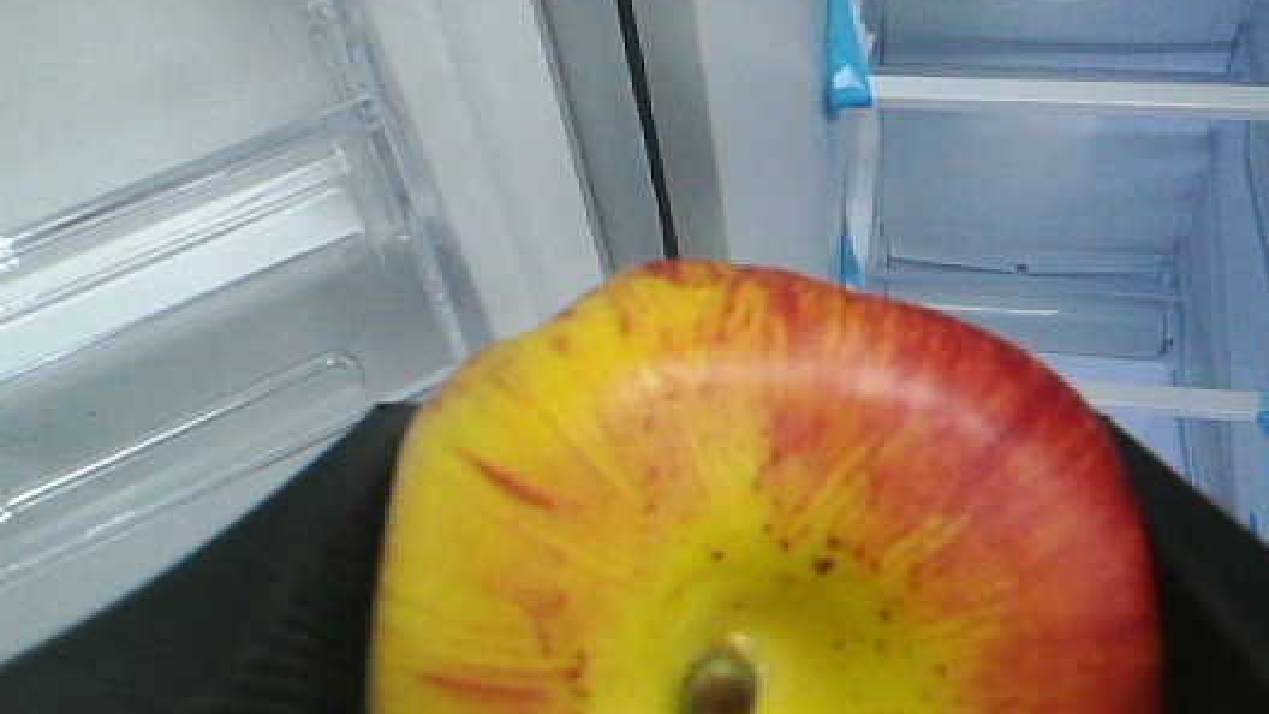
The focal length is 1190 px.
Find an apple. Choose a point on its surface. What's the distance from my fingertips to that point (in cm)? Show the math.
Where the fingertips would meet: at (747, 487), depth ≈ 12.0 cm
Apple: at (753, 537), depth ≈ 8.2 cm
Ahead = object depth − fingertip depth = 8.2 − 12.0 = -3.8 cm
Right of the fingertips ≈ 0.0 cm
Down from the fingertips ≈ -0.6 cm
Total distance = √(ahead² + right² + down²) = √((-3.8)² + 0.0² + (-0.6)²) = 3.8 cm
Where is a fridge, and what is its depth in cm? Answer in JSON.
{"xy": [1041, 1], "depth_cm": 97.0}
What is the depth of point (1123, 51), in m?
1.00
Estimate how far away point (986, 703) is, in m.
0.07
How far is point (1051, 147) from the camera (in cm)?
106.5
